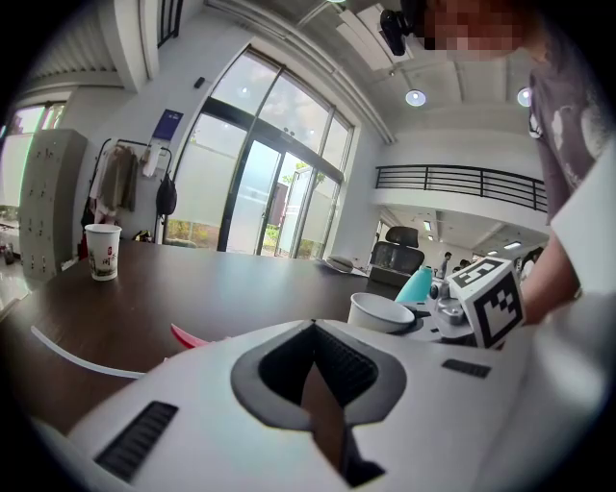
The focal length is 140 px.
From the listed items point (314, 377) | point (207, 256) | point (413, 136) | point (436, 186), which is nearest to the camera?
point (314, 377)

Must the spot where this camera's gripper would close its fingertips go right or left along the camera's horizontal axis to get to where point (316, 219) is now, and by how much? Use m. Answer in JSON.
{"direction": "right", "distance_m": 0.142}

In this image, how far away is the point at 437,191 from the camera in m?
2.824

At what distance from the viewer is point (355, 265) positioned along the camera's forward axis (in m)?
4.394

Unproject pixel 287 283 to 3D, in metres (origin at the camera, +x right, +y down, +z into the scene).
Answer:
(-0.063, 0.104, 0.395)

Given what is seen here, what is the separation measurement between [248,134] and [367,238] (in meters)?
4.244

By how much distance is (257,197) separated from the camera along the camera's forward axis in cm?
252.2

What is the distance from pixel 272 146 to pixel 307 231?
6.437ft

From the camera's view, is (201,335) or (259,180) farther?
(259,180)

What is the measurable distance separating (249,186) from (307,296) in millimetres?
2594

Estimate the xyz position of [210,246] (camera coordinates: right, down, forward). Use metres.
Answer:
(-1.715, -0.008, 2.215)

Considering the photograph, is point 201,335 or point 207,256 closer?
point 201,335

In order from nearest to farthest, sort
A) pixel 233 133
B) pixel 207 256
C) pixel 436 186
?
pixel 207 256 < pixel 233 133 < pixel 436 186

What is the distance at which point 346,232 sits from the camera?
3899 millimetres

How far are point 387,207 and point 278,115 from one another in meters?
3.952

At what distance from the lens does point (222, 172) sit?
203.5 centimetres

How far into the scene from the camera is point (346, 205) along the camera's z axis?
365.9 cm

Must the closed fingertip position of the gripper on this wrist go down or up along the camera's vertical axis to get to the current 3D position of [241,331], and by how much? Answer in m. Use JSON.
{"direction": "down", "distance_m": 0.063}

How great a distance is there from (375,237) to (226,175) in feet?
16.516

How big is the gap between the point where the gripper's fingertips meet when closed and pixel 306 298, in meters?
0.235

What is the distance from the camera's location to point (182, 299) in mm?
186

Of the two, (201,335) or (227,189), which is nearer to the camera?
(201,335)

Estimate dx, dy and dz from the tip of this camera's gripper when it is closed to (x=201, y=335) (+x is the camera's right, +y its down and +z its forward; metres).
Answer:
(-0.142, 0.057, 0.028)

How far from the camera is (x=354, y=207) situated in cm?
385.3

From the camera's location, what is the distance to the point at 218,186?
81.25 inches

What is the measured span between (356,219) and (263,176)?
108.14 inches

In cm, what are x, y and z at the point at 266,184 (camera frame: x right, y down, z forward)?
(-82.9, -117.6, 256.0)
